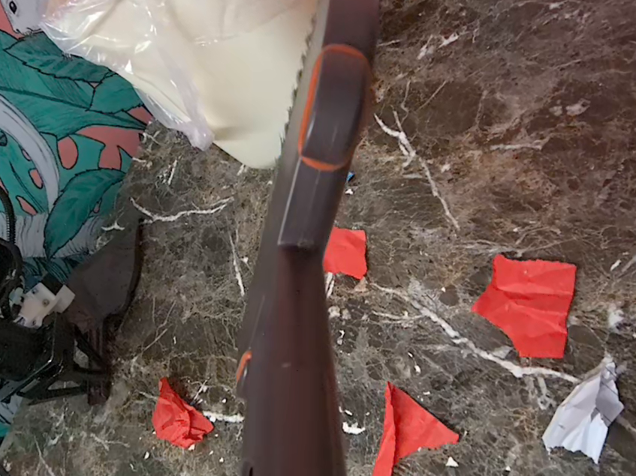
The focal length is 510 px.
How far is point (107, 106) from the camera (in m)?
0.856
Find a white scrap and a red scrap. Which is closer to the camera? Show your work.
White scrap: at (589, 410), depth ≈ 30.3 cm
Red scrap: at (524, 304), depth ≈ 36.6 cm
Depths: 30.3 < 36.6
Closer to the camera: white scrap
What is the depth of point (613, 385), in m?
0.317
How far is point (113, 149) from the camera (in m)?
0.875
